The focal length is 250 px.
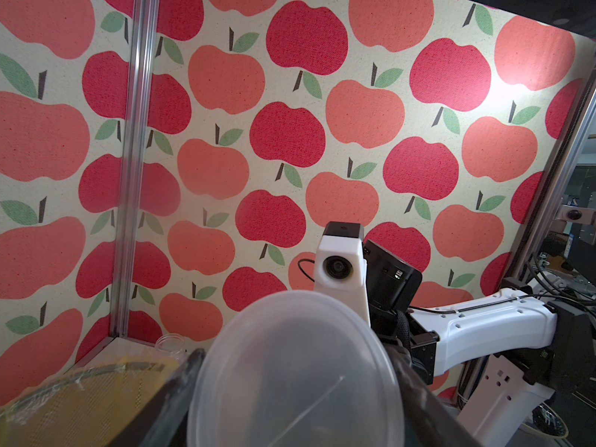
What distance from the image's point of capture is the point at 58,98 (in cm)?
44.1

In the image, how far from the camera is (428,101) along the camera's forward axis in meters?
0.59

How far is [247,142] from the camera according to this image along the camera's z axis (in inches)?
24.49

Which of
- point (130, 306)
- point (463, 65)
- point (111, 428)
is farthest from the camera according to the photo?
point (130, 306)

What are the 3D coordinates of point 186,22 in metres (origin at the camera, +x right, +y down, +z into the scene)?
(-0.264, -0.444, 0.575)

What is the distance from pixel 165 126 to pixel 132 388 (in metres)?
0.55

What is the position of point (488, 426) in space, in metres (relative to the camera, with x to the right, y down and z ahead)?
(0.290, 0.290, 0.391)

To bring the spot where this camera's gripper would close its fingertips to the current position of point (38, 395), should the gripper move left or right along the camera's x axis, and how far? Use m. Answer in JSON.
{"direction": "left", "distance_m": 0.256}

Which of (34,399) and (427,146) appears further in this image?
(427,146)

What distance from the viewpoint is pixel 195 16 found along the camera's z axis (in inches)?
22.53

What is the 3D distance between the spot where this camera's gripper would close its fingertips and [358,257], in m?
0.08

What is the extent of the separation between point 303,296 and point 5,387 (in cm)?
69.2

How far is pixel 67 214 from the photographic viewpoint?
502 millimetres

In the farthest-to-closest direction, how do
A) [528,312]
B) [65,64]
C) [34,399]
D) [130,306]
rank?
[130,306] > [65,64] > [528,312] > [34,399]

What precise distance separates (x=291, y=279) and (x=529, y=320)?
0.48m

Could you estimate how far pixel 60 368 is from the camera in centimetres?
55.7

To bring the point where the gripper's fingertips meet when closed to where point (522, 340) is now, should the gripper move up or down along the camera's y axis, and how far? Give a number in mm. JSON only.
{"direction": "down", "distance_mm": 87}

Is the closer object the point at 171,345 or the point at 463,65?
the point at 463,65

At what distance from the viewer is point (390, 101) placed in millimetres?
590

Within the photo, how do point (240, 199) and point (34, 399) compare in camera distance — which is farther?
point (240, 199)

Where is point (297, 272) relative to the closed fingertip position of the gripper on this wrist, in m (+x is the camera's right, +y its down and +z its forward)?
(-0.002, 0.076, 0.590)

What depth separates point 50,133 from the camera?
0.44 meters

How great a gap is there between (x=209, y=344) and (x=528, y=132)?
3.245 ft

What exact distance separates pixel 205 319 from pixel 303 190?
449 mm

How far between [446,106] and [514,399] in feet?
1.79

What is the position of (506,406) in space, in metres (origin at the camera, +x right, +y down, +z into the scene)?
(0.305, 0.251, 0.376)

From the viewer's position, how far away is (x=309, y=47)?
1.878ft
